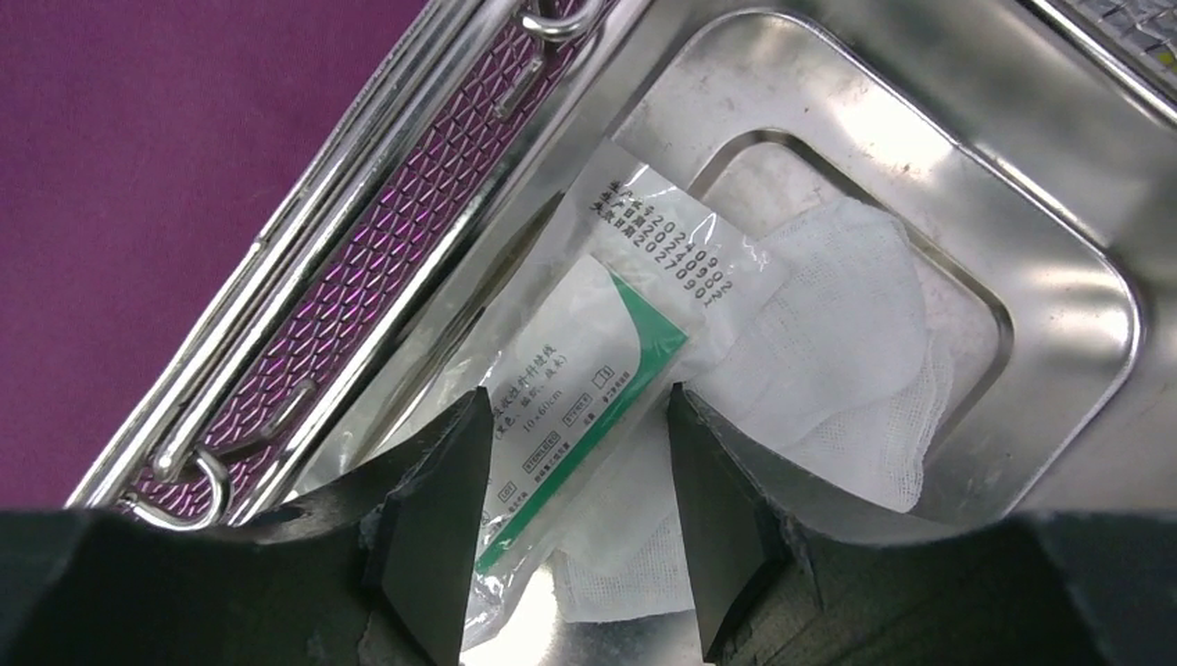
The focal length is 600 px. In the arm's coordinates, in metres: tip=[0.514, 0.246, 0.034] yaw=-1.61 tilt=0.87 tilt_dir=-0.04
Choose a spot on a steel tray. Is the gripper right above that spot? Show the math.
Steel tray: at (970, 126)
Where the gripper would land: (579, 402)
Error right in the picture ≈ 0.098 m
Error up in the picture ≈ 0.069 m
Picture right, in the arm's axes = (cos(yaw), sin(yaw)) = (cos(-1.61), sin(-1.61)) = (-0.039, -0.999)
Picture up, in the arm's axes = (-sin(yaw), cos(yaw)) = (0.999, -0.039)
Move = error right · picture right + error up · picture up = 0.098 · (-0.039, -0.999) + 0.069 · (0.999, -0.039) = (0.065, -0.101) m
Goal = tip + move = (0.514, 0.246) + (0.065, -0.101) = (0.579, 0.145) m
Length of the move = √(0.065² + (-0.101)²) = 0.120 m
Lined up (within 0.02 m)? 0.120 ≥ 0.02, so no
